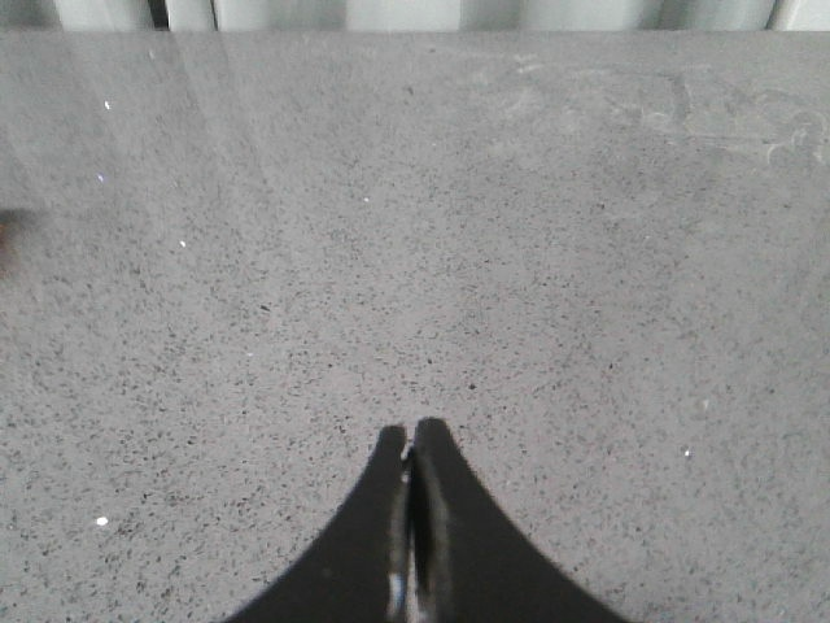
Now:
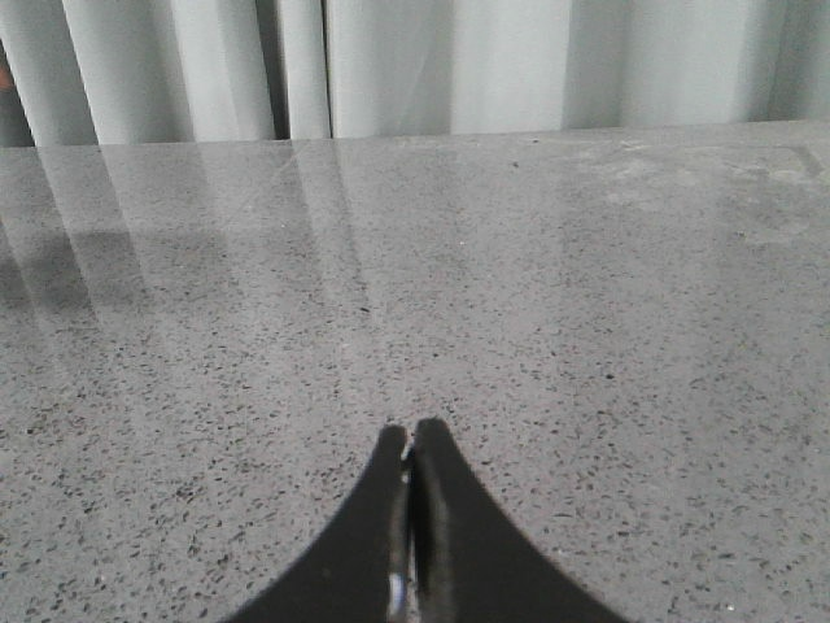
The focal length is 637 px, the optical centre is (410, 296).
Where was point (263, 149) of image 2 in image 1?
[142, 49]
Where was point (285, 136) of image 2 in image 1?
[164, 24]
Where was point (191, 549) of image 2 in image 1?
[137, 587]
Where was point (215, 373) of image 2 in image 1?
[132, 392]
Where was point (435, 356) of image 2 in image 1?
[330, 366]
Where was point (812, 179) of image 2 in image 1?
[677, 127]
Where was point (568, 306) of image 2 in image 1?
[446, 303]
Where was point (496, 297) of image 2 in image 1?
[384, 290]
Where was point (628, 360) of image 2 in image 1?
[488, 368]
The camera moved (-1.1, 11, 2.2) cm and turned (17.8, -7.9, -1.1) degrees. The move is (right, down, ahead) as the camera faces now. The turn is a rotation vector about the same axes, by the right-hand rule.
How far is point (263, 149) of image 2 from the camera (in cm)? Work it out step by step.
In image 1: (142, 49)
Lens distortion: small
Without the rotation = (142, 49) rotated by (-17.8, 7.9, 1.1) degrees = (257, 261)
Shift in y = 261 - 149 = 112 px
Pixels from centre = 261 - 296 = -35 px
Depth = (focal length × move down - pixels from centre × move ahead) / shift = (637 × 11 - (-35) × 2.2) / 112 = (7007 - (-77)) / 112 = 7084 / 112 = 63.2 cm
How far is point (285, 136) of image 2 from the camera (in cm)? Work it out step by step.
In image 1: (164, 24)
Lens distortion: small
Without the rotation = (164, 24) rotated by (-17.8, 7.9, 1.1) degrees = (278, 240)
Shift in y = 240 - 136 = 104 px
Pixels from centre = 240 - 296 = -56 px
Depth = (focal length × move down - pixels from centre × move ahead) / shift = (637 × 11 - (-56) × 2.2) / 104 = (7007 - (-123.2)) / 104 = 7130.2 / 104 = 68.6 cm
